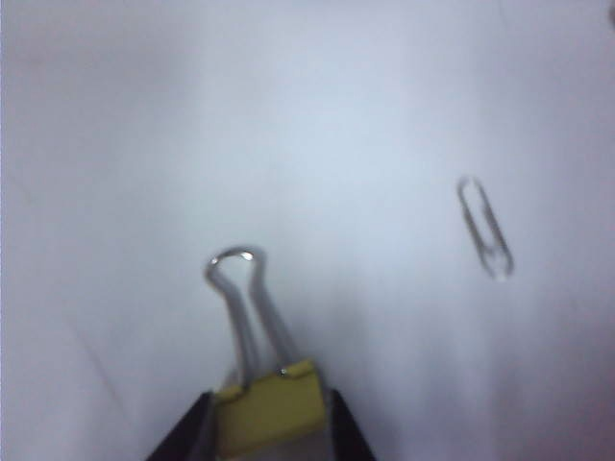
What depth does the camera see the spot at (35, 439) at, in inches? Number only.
4.1

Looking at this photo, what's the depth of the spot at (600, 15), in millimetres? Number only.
129

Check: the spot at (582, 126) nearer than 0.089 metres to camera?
No.

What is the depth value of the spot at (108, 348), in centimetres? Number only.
10.9

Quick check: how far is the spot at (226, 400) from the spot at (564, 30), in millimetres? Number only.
138

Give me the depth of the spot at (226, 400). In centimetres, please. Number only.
10.1

